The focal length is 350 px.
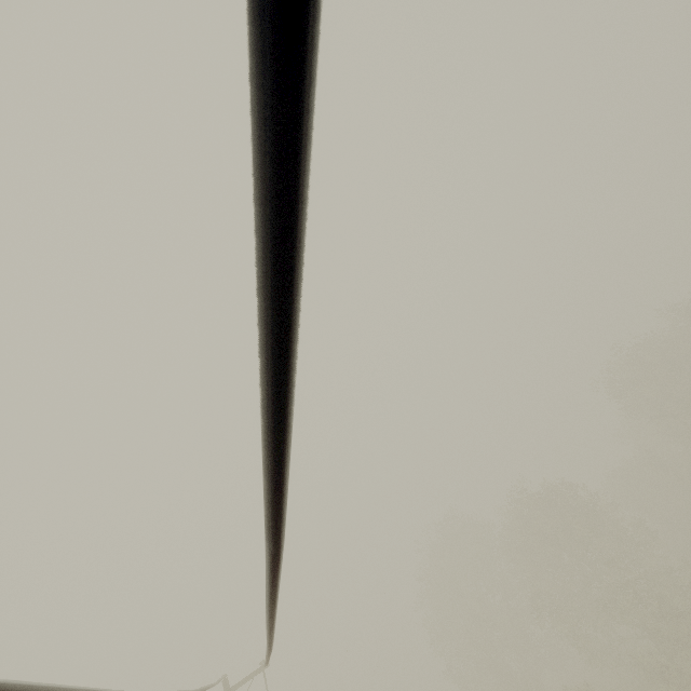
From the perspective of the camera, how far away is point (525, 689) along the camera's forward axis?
25.2 meters

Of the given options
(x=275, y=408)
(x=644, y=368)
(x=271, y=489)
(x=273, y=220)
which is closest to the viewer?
(x=273, y=220)

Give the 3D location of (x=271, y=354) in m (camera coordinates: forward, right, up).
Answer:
(0.66, -0.14, -0.02)

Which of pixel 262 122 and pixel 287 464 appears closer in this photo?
pixel 262 122

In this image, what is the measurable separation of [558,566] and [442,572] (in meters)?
12.0

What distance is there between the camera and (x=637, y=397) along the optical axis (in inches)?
1187

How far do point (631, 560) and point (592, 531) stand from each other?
5.15 meters

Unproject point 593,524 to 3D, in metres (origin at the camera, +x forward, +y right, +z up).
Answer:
(25.88, 18.56, -13.38)

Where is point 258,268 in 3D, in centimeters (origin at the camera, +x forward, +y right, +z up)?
(54, -14, 12)

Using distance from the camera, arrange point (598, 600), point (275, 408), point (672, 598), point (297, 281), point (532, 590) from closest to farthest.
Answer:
point (297, 281) < point (275, 408) < point (672, 598) < point (598, 600) < point (532, 590)

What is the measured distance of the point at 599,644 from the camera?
25.2 m

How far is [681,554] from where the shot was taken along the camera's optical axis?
34.2 metres

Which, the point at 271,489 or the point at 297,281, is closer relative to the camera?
the point at 297,281

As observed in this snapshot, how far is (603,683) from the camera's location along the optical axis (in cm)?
3005

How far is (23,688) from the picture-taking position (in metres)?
1.82

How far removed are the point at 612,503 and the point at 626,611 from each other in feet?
26.6

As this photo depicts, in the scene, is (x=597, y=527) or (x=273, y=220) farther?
(x=597, y=527)

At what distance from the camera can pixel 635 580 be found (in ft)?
73.2

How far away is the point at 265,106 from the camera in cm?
40

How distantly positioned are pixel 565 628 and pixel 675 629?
6.24 m
